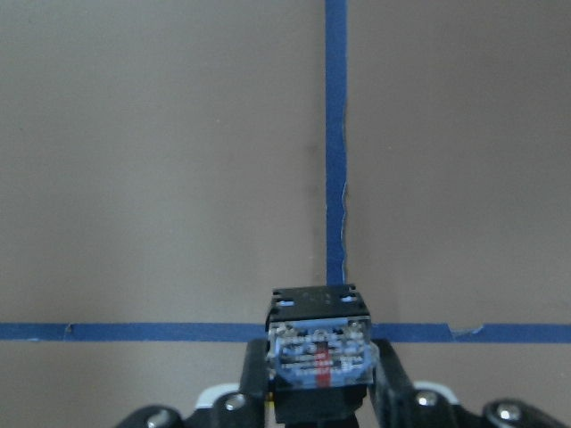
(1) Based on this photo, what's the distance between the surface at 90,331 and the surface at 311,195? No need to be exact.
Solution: 134 mm.
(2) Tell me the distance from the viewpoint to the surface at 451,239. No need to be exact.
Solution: 195 mm.
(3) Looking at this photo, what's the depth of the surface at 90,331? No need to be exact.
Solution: 214 mm.
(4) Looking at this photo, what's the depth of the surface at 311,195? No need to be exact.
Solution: 197 mm.
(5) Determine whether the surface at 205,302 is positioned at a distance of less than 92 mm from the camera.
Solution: No.
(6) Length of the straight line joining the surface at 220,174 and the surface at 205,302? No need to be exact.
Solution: 65 mm.
